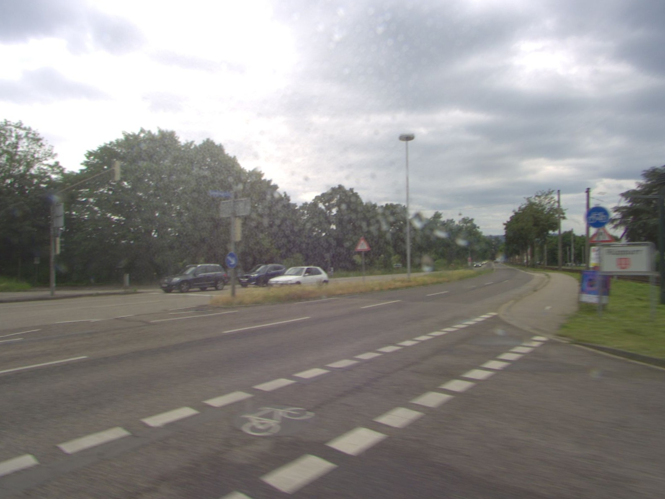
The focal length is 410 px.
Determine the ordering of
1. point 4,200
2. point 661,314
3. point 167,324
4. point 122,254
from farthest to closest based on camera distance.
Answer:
point 122,254
point 4,200
point 661,314
point 167,324

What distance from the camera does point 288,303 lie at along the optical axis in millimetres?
14786

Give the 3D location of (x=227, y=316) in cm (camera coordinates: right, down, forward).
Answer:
(-286, 175, 1099)

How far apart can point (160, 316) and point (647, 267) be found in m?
11.9

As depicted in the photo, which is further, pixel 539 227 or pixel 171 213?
pixel 539 227

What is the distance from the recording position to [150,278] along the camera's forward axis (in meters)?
38.8

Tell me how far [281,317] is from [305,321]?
3.12 ft

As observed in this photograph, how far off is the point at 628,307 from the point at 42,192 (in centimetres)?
4177

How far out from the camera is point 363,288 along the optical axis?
830 inches

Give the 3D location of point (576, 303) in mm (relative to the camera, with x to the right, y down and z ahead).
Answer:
(8070, 1727, 14107)

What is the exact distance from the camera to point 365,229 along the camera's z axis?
61213 millimetres

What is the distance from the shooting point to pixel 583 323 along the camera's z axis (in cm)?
948

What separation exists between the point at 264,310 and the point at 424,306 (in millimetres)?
5227

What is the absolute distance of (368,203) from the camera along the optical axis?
70972 millimetres

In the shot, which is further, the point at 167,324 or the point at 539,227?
the point at 539,227

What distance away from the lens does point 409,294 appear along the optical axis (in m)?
18.6

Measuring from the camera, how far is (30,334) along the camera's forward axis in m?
8.18

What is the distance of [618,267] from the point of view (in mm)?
9867

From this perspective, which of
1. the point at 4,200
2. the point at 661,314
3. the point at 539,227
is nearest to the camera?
the point at 661,314

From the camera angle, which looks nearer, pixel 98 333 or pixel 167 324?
pixel 98 333

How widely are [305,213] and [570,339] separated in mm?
58480

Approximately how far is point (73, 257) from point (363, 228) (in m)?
38.2

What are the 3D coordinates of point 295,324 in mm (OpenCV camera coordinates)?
(-874, 1686, 9477)
